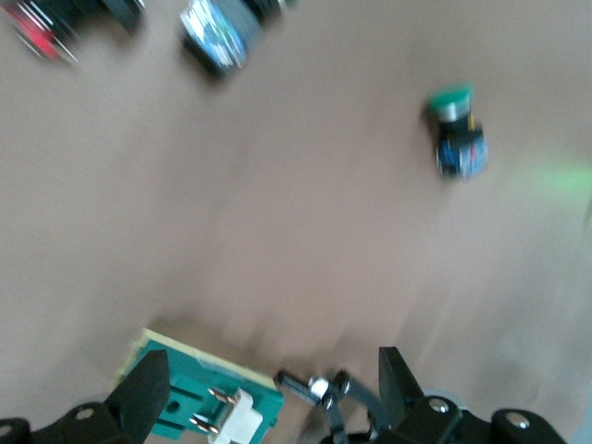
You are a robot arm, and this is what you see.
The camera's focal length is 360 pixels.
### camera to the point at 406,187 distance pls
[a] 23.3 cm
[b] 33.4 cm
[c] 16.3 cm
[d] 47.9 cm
b

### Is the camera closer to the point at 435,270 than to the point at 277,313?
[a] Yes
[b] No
b

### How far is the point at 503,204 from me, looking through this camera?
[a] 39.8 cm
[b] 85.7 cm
a

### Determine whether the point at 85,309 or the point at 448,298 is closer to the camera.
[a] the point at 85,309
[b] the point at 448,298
a

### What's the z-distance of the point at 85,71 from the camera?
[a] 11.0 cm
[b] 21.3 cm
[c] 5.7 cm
b

